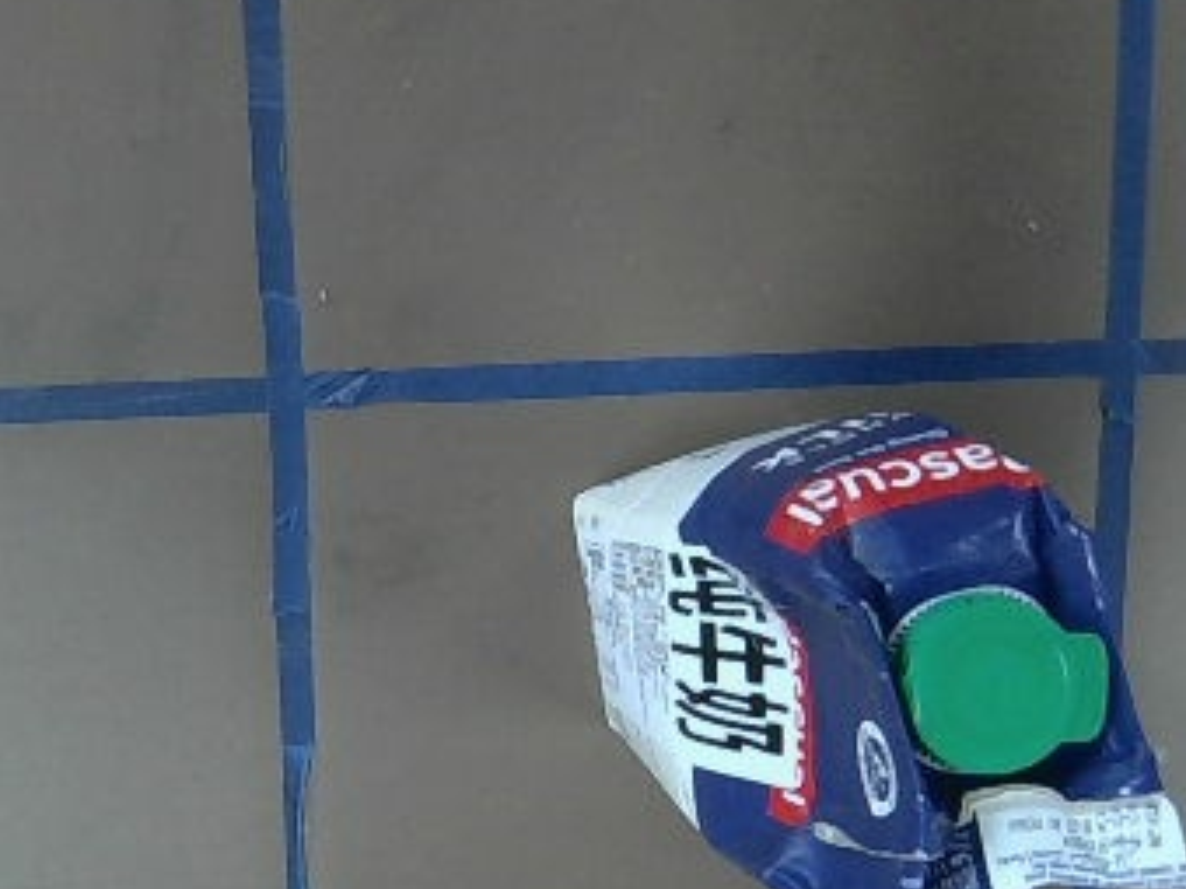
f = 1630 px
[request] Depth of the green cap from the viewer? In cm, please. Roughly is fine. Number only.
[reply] 28
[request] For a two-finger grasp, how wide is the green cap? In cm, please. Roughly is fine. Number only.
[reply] 4
